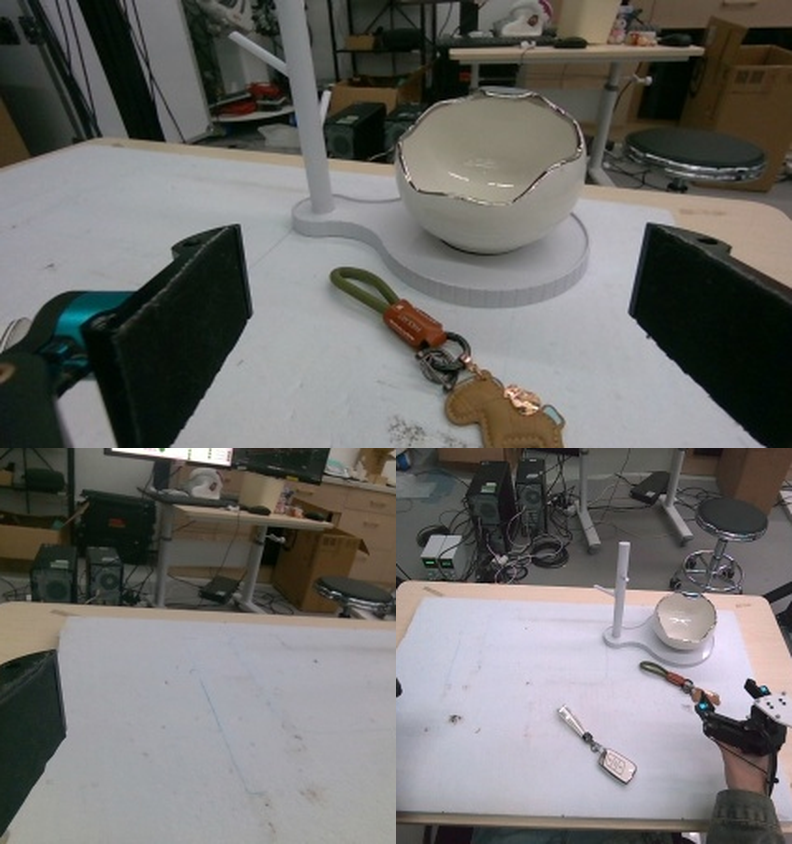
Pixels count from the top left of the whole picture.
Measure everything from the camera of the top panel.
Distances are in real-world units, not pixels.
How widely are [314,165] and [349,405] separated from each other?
20.5cm

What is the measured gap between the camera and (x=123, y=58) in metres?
1.226

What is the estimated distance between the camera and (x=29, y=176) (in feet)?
1.718

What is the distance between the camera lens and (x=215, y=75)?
2.871 meters

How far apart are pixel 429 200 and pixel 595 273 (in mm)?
140

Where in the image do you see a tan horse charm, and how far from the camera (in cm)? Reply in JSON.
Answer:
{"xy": [505, 411], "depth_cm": 20.1}

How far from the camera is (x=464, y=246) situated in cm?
28.8

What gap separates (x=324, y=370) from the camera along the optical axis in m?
0.234

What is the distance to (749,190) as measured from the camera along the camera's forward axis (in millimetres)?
1811

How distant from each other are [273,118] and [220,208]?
293.7 centimetres

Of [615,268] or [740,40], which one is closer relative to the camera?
[615,268]

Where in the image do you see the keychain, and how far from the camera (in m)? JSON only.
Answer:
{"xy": [440, 351], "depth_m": 0.234}

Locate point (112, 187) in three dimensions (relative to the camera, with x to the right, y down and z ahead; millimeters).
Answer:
(-334, -42, 476)

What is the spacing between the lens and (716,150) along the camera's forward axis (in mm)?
1013

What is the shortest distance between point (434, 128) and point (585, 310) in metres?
0.180

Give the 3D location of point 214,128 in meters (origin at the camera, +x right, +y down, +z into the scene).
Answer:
(-1.231, -0.648, 2.743)

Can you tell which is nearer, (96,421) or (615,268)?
(96,421)

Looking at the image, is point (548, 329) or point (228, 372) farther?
point (548, 329)

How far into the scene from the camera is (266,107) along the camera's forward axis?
3.025m
